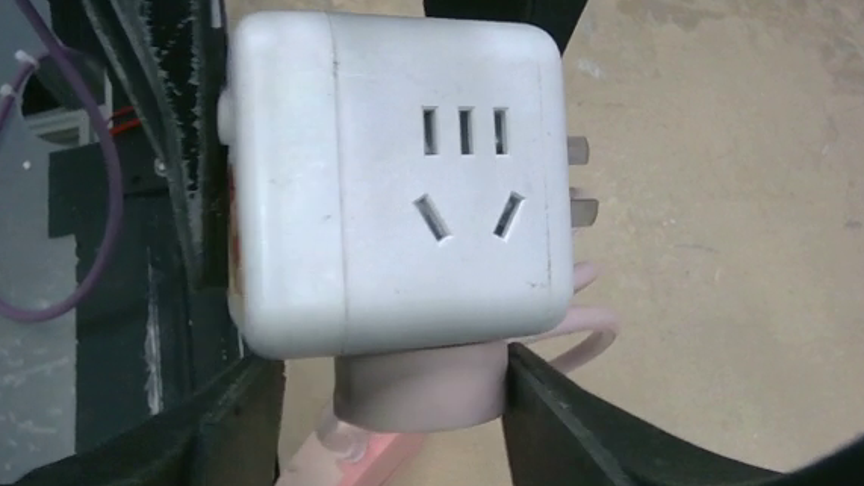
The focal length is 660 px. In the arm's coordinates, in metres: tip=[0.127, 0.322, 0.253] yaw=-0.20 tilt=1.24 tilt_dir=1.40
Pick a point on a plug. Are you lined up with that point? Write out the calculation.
Plug: pixel (394, 115)
Spot straight below the gripper: (391, 340)
Gap right in the image ~ 0.005 m
Gap up in the image ~ 0.022 m
Image right, in the arm's axes = (cos(yaw), sin(yaw)) = (cos(-0.20), sin(-0.20)) = (0.980, -0.199)
Image up, in the arm's axes = (-sin(yaw), cos(yaw)) = (0.199, 0.980)
Move = gap right * image right + gap up * image up = 0.005 * (0.980, -0.199) + 0.022 * (0.199, 0.980) = (0.009, 0.021) m
Target = tip + move = (0.127, 0.322) + (0.009, 0.021) = (0.136, 0.343) m
Length of the move = sqrt(0.009**2 + 0.021**2) = 0.023 m
Lined up (within 0.02 m)? 0.023 >= 0.02, so no
